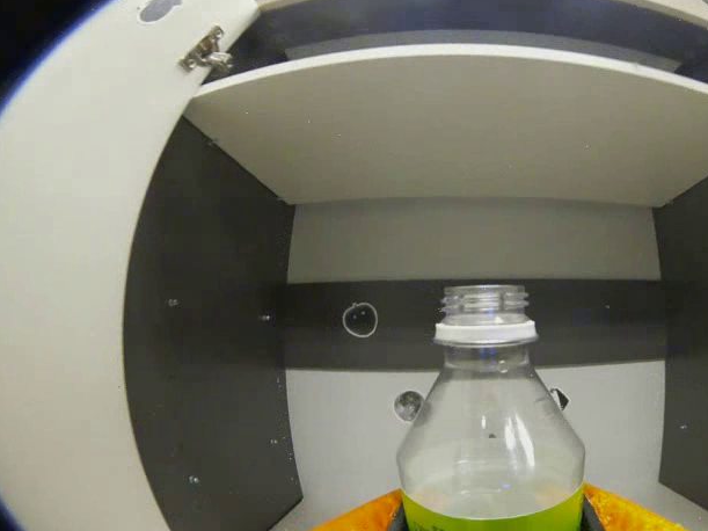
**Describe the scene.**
A clear, uncapped plastic bottle with a green label is in the foreground, with orange gripper fingers at its sides. Behind it is an open cabinet with dark grey side panels and a pale shelf above. A white door with a metal hinge stands open on the left.

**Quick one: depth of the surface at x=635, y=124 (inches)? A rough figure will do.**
about 9 inches

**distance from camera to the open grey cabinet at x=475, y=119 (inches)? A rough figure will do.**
about 11 inches

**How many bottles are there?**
Just one.

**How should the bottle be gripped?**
Gently around its body, so it isn't crushed.

